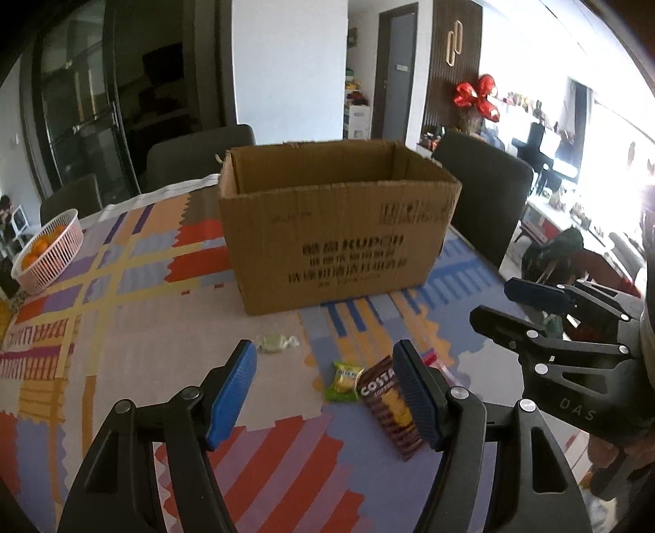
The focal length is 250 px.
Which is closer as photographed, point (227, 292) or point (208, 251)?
point (227, 292)

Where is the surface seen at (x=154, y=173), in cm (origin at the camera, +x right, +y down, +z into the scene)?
(-53.8, -33.4, 61.2)

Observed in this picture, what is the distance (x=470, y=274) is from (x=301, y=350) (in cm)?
27.7

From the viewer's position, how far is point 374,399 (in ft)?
0.689

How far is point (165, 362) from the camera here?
23.2 centimetres

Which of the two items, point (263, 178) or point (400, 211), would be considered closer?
point (400, 211)

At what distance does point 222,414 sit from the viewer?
72 millimetres

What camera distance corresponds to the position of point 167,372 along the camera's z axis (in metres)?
0.224

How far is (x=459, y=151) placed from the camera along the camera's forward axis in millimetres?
667

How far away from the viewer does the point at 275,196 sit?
0.183 m

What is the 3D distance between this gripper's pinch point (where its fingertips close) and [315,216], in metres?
0.114

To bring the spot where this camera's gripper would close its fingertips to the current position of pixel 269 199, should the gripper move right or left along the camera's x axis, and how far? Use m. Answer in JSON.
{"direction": "left", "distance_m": 0.042}

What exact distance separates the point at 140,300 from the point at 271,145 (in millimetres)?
281

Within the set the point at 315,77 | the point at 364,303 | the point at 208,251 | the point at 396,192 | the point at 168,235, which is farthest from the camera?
the point at 315,77

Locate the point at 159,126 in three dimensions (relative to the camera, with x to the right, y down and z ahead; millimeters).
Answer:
(-2043, -1882, 2197)

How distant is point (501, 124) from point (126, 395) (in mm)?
3775

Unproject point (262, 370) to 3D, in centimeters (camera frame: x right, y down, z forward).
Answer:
(-6.3, 9.2, 23.8)

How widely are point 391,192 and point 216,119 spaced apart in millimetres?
1472

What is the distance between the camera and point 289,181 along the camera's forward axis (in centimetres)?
32.0

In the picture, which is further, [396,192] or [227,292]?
[227,292]

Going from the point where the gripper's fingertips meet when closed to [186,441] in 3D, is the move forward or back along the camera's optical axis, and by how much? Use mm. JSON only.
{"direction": "back", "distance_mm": 78}

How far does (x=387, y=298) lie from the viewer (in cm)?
30.9

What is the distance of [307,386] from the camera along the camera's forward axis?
0.228 metres

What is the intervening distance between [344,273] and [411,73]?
9.314ft

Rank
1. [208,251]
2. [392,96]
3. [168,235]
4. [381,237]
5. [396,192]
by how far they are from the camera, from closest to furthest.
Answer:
[396,192] → [381,237] → [208,251] → [168,235] → [392,96]

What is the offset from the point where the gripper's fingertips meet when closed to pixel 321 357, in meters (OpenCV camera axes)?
(-0.003, 0.046, 0.120)

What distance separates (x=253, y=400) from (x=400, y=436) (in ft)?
0.458
